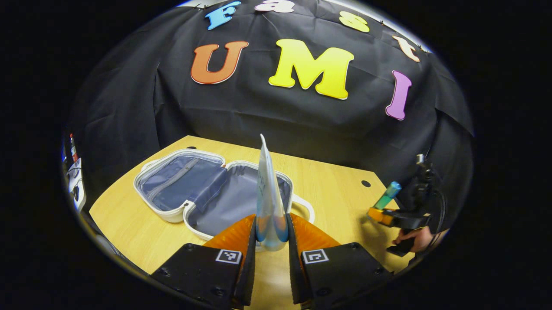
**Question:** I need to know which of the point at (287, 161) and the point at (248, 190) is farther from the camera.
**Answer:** The point at (287, 161)

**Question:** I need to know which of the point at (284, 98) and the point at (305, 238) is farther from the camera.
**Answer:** The point at (284, 98)

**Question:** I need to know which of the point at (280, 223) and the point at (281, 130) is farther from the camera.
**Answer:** The point at (281, 130)

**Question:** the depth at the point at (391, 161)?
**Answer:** 583 millimeters

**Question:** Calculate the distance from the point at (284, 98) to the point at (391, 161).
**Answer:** 686 millimeters

